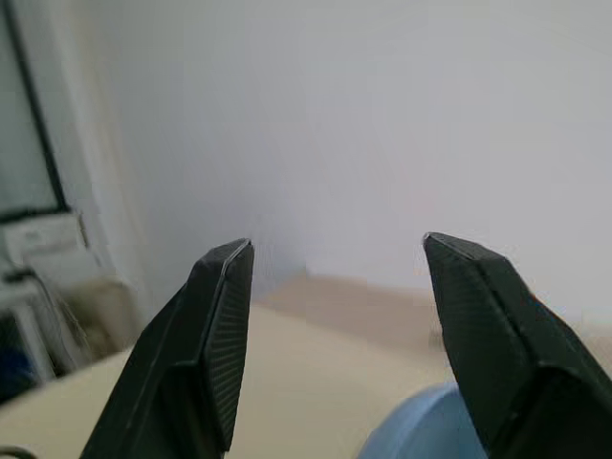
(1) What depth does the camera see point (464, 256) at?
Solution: 77 millimetres
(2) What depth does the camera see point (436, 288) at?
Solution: 93 millimetres
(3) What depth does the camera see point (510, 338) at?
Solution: 61 millimetres
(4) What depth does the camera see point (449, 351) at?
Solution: 83 millimetres
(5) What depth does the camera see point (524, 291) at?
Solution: 67 millimetres
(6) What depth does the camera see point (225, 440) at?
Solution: 68 millimetres
